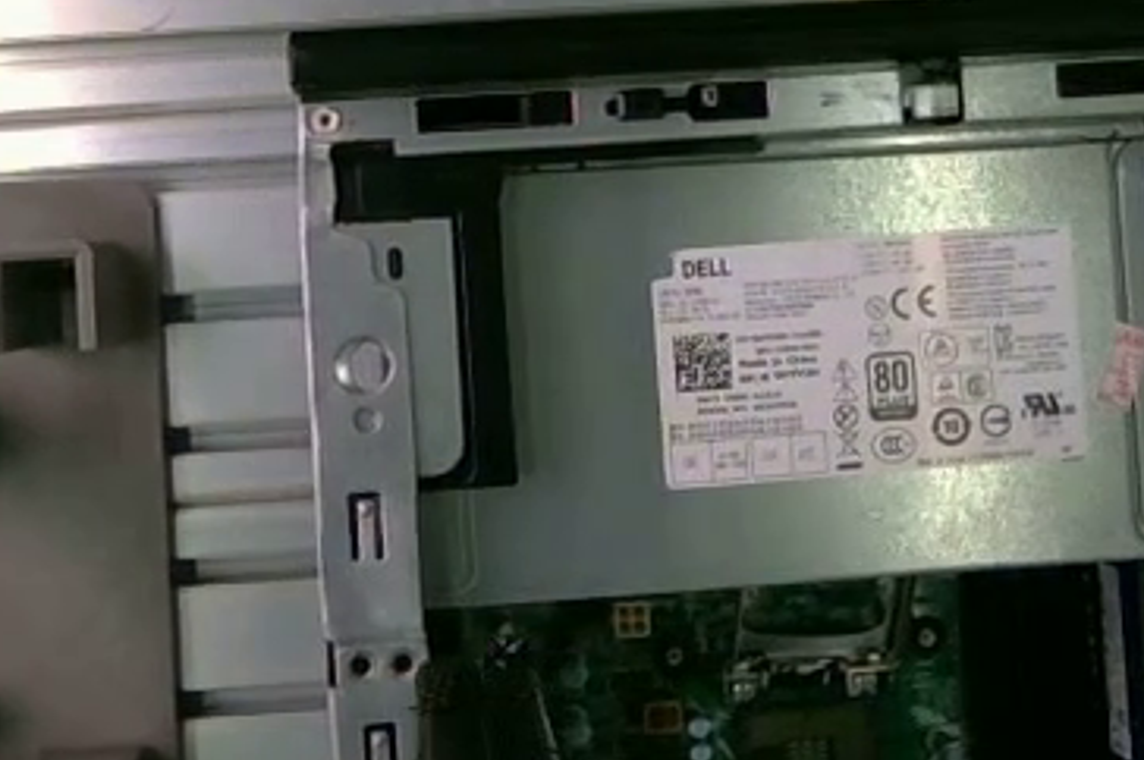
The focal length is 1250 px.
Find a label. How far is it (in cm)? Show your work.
Pixel: (828, 356)
Opposite edges: (657, 371), (1076, 337)
Size in pixels = sqrt((1076 - 657)^2 + (371 - 337)^2) = 420 px
Actual size ≈ 7.7 cm
Depth = focal length * actual size / size in pixels = 1250 * 7.7 / 420 = 22.9 cm
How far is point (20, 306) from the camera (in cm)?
34.4
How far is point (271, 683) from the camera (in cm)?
37.4
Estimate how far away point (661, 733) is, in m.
0.36
